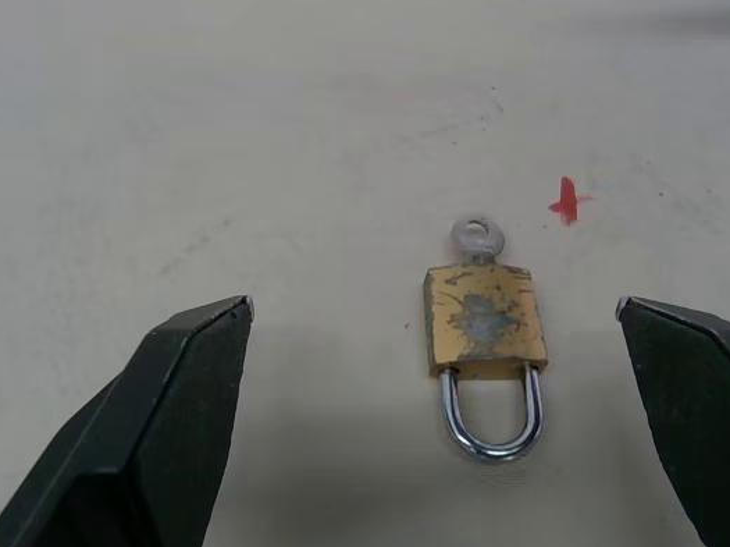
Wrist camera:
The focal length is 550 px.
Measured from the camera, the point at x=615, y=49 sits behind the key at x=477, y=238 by 2.0 inches.
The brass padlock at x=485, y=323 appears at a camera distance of 4.5 inches.
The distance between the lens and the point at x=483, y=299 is 4.6 inches.
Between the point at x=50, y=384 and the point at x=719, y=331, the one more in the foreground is the point at x=719, y=331.
